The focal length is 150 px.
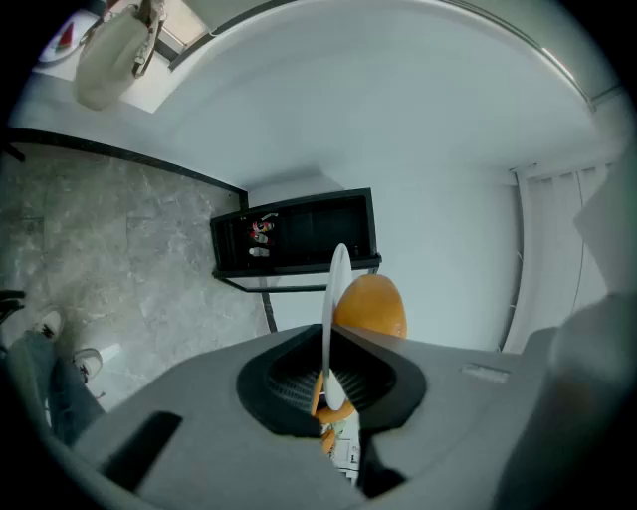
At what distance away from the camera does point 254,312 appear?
1.134m

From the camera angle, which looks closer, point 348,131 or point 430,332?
point 348,131

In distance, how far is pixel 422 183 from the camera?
993 millimetres

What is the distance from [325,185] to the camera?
1.070 meters

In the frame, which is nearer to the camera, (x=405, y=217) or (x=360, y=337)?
(x=360, y=337)

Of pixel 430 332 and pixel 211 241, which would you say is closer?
pixel 211 241

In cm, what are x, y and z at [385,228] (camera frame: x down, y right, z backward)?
(-19.8, 48.5, -109.0)

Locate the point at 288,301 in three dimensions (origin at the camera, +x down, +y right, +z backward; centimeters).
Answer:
(37.8, -27.5, -115.8)

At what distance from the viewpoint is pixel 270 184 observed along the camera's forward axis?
1.102 meters

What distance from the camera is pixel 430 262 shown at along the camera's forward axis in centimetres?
106.5

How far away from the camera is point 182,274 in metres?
0.642

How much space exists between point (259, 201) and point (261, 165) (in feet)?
1.194

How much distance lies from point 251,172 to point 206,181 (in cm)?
30.4

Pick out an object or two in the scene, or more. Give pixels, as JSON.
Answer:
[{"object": "plate", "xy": [337, 289]}, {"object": "orange food", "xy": [373, 308]}]

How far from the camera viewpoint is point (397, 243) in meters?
1.091

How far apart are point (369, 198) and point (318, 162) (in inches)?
17.01

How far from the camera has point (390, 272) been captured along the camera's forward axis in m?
1.112

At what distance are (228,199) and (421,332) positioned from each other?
6.383ft
